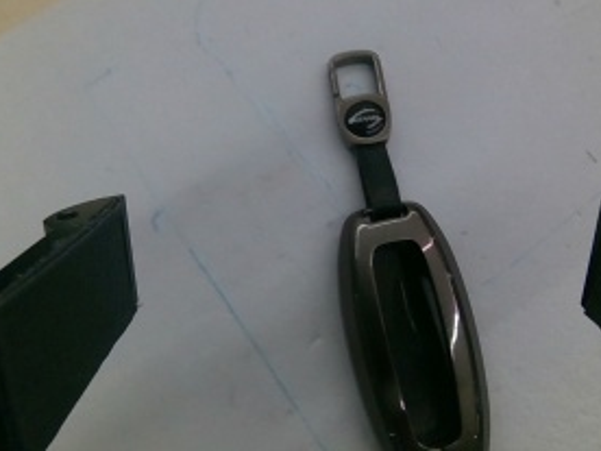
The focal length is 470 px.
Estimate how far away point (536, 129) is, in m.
0.184
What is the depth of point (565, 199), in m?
0.176
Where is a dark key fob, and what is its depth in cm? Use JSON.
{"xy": [408, 323], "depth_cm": 14.9}
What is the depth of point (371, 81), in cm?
19.3
